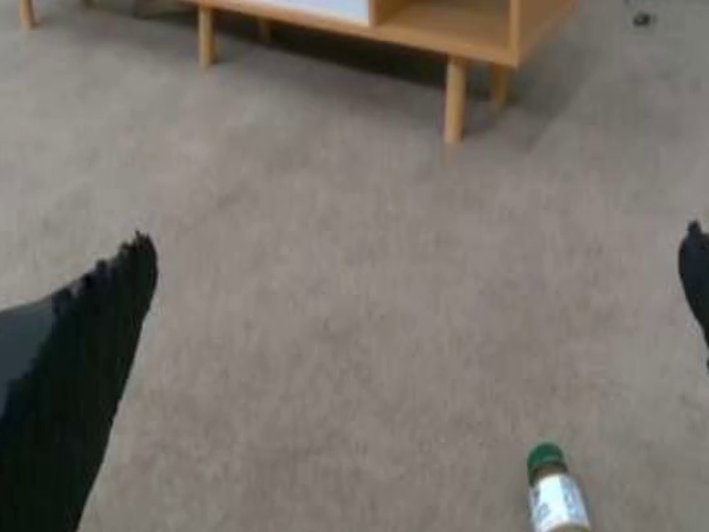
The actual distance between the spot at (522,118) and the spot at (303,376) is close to 2.2 feet.
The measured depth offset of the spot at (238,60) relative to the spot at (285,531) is 3.1 feet.
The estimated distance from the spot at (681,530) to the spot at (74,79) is 5.1 feet.
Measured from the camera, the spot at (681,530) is 2.1 feet away.
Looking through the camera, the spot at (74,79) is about 5.4 feet away.
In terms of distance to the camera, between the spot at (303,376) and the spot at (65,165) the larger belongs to the spot at (65,165).
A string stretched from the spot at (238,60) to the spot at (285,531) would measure 3.8 feet.
